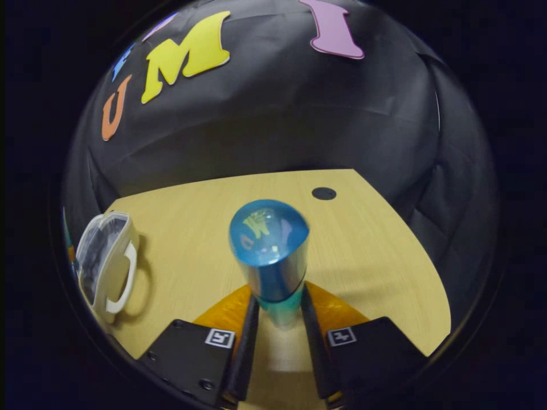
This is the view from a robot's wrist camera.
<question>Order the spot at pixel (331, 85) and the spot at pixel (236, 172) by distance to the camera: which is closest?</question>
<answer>The spot at pixel (331, 85).</answer>
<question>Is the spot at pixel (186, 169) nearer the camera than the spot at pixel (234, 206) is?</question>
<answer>No.</answer>
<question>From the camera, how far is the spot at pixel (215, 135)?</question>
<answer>21.8 inches.</answer>
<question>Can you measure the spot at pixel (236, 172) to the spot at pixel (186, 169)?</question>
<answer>7.4 inches.</answer>
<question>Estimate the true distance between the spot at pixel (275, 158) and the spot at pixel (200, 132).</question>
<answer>10.7 inches.</answer>
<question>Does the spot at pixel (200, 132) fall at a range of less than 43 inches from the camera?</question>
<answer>Yes.</answer>
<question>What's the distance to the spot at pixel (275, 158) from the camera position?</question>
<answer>23.5 inches.</answer>
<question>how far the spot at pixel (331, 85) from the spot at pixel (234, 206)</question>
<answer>19.8 inches.</answer>
